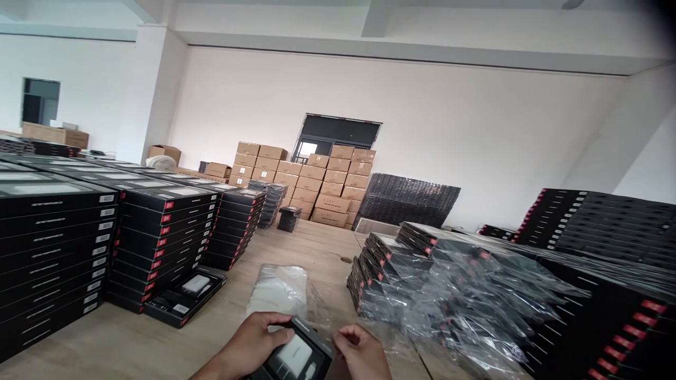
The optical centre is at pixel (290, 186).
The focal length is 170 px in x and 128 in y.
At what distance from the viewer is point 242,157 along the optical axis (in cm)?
261.8

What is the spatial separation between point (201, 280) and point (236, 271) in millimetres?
119

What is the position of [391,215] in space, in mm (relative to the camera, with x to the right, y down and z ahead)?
(1439, 545, 2414)

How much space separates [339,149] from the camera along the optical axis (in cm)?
224.8

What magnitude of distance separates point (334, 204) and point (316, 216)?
0.30m

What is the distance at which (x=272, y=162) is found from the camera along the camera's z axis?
2.55m

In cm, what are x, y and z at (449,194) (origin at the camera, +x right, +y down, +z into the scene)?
(228.9, 13.9, 243.0)

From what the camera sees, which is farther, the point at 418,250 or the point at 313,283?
the point at 313,283

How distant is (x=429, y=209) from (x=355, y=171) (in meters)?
1.28

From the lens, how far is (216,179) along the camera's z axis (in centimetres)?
300.7

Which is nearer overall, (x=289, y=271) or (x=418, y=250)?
(x=418, y=250)

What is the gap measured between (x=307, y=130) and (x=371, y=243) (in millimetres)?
2693

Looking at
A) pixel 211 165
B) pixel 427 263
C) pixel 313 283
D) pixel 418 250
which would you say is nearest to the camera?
pixel 427 263

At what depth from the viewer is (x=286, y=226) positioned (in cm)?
98.7

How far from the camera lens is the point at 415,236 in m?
0.50

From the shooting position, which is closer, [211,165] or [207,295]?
[207,295]

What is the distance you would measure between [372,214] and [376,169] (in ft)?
3.71

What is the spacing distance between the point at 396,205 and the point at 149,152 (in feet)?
14.01

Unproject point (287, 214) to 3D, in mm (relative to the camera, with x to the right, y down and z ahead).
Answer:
(-21, 211, 985)

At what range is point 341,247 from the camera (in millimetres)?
929

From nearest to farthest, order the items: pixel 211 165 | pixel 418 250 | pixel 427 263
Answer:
1. pixel 427 263
2. pixel 418 250
3. pixel 211 165

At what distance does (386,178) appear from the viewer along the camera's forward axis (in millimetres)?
2501

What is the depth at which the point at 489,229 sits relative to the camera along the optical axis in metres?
1.05
